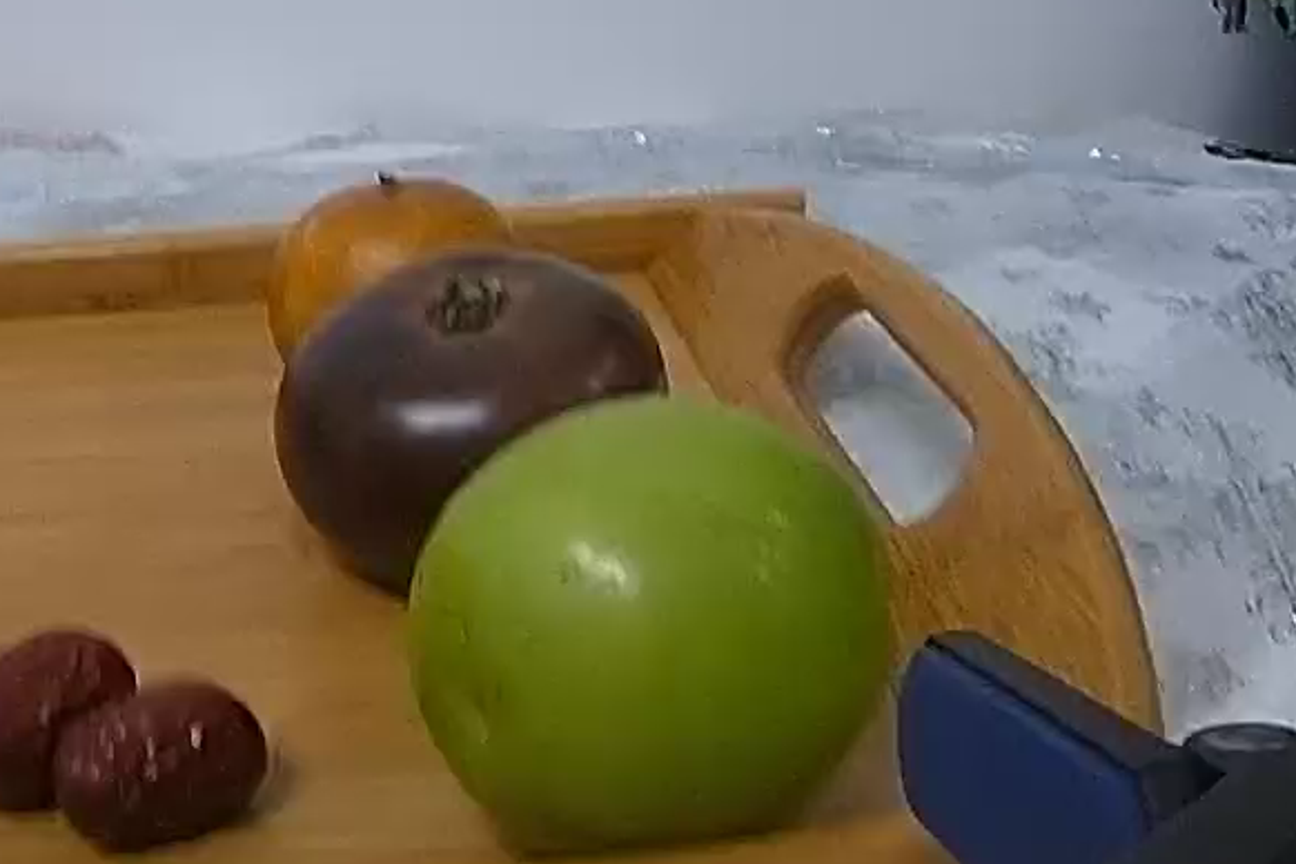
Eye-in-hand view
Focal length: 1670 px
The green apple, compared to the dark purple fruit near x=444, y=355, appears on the right side in the image.
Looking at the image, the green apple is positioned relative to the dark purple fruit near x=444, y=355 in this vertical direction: down.
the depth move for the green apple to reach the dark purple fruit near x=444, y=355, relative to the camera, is farther
